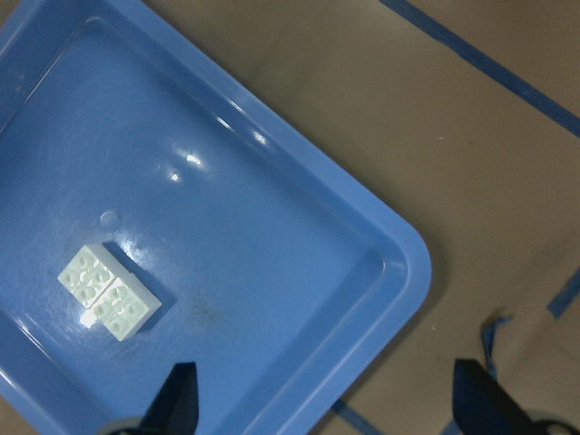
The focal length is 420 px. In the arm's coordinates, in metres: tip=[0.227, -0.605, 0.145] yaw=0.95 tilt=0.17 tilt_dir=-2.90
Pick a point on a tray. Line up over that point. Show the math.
Tray: at (285, 274)
Where the gripper would land: (336, 295)
Error right in the picture ≈ -0.037 m
Error up in the picture ≈ 0.016 m
Picture right, in the arm's axes = (cos(yaw), sin(yaw)) = (cos(0.95), sin(0.95)) = (0.582, 0.813)
Picture up, in the arm's axes = (-sin(yaw), cos(yaw)) = (-0.813, 0.582)
Move = error right * picture right + error up * picture up = -0.037 * (0.582, 0.813) + 0.016 * (-0.813, 0.582) = (-0.035, -0.021) m
New position = tip + move = (0.227, -0.605) + (-0.035, -0.021) = (0.192, -0.626) m
Length of the move = sqrt((-0.035)^2 + (-0.021)^2) = 0.041 m
Lined up to begin with (within 0.02 m)? 0.041 >= 0.02, so no
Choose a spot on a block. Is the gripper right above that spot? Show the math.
Block: at (125, 305)
Where the gripper would land: (336, 295)
Error right in the picture ≈ -0.156 m
Error up in the picture ≈ -0.005 m
Picture right, in the arm's axes = (cos(yaw), sin(yaw)) = (cos(0.95), sin(0.95)) = (0.582, 0.813)
Picture up, in the arm's axes = (-sin(yaw), cos(yaw)) = (-0.813, 0.582)
Move = error right * picture right + error up * picture up = -0.156 * (0.582, 0.813) + (-0.005) * (-0.813, 0.582) = (-0.087, -0.130) m
New position = tip + move = (0.227, -0.605) + (-0.087, -0.130) = (0.140, -0.735) m
Length of the move = sqrt((-0.087)^2 + (-0.130)^2) = 0.156 m
Lined up (within 0.02 m)? 0.156 >= 0.02, so no
